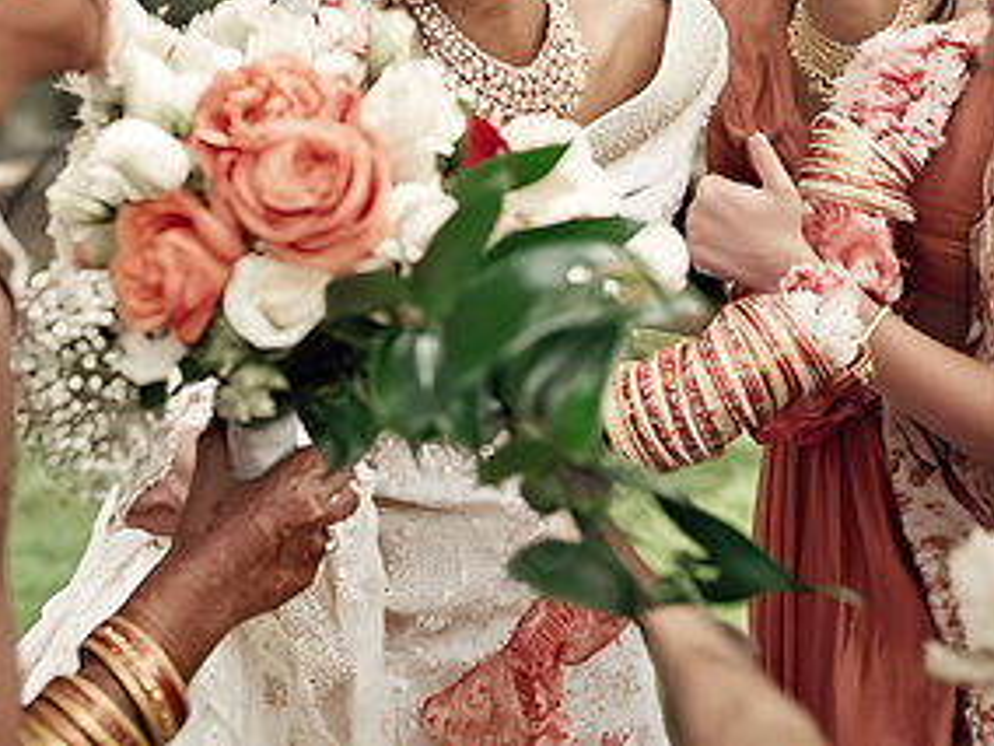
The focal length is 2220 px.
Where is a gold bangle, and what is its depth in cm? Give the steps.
Location: (148, 674)
Edge pixels: (113, 614), (180, 726)
Size in the image = sqrt((180 - 113)^2 + (726 - 614)^2) = 131 px
True size ≈ 7.3 cm
Depth = focal length * true size / size in the image = 2220 * 7.3 / 131 = 123.7 cm
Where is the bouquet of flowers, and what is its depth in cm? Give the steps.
Location: (348, 271)
Edge pixels: (75, 145), (789, 579)
Size in the image = sqrt((789 - 75)^2 + (579 - 145)^2) = 836 px
True size ≈ 45.6 cm
Depth = focal length * true size / size in the image = 2220 * 45.6 / 836 = 121.1 cm
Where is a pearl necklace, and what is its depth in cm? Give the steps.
Location: (505, 78)
Edge pixels: (418, 29), (586, 82)
Size in the image = sqrt((586 - 418)^2 + (82 - 29)^2) = 176 px
True size ≈ 13.9 cm
Depth = focal length * true size / size in the image = 2220 * 13.9 / 176 = 175.3 cm
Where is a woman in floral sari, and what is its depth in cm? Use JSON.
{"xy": [894, 243], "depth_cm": 155.7}
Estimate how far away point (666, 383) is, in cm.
146.5
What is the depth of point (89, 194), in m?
1.231
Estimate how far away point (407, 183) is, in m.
1.228
